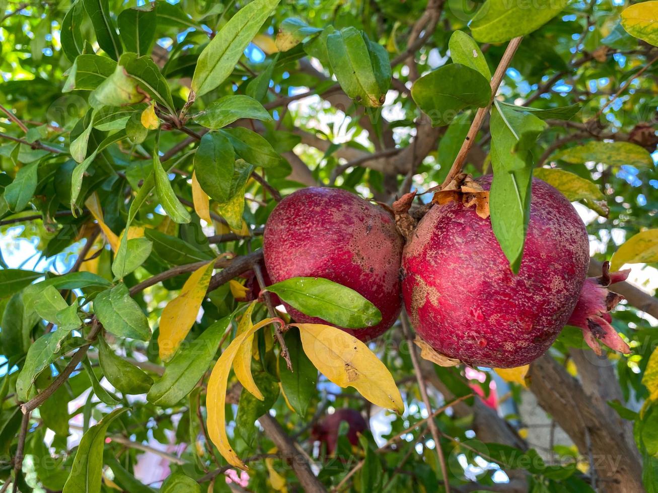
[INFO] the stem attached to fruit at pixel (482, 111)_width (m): 0.004
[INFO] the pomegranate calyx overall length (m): 0.046
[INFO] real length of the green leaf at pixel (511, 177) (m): 0.063
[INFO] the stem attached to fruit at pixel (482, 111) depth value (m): 0.334
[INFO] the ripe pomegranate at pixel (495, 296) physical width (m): 0.087
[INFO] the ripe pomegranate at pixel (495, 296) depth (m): 0.348
